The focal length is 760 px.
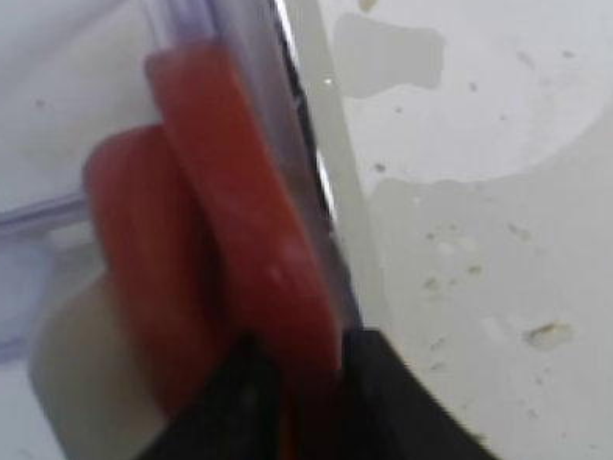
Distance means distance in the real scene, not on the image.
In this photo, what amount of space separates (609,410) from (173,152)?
14.5cm

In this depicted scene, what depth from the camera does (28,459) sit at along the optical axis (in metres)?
0.189

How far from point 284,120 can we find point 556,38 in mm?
58

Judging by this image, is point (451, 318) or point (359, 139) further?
point (451, 318)

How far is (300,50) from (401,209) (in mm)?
42

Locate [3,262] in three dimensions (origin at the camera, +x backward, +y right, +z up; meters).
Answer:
(-0.165, -0.065, -0.007)

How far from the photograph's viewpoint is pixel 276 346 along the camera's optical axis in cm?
10.5

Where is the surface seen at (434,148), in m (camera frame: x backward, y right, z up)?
(-0.164, 0.027, 0.017)

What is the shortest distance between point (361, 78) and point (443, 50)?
0.018m

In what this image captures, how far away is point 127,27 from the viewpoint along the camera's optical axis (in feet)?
0.481

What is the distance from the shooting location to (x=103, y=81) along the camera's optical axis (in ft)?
0.495

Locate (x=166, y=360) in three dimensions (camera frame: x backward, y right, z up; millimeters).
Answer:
(-108, -20, -18)

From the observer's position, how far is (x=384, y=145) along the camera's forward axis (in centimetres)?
16.2

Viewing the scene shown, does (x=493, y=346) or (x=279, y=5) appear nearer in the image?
(x=279, y=5)

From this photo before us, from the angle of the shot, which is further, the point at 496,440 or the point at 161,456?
the point at 496,440

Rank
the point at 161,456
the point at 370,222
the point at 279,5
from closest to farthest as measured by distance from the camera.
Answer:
the point at 161,456 → the point at 279,5 → the point at 370,222

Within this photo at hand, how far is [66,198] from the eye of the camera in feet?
0.526

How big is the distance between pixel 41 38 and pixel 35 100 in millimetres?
13

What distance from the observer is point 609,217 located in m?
0.176

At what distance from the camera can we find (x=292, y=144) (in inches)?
6.30

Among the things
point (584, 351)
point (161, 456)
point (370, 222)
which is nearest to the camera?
point (161, 456)

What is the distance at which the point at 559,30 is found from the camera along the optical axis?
0.510ft

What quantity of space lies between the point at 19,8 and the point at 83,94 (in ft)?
0.063
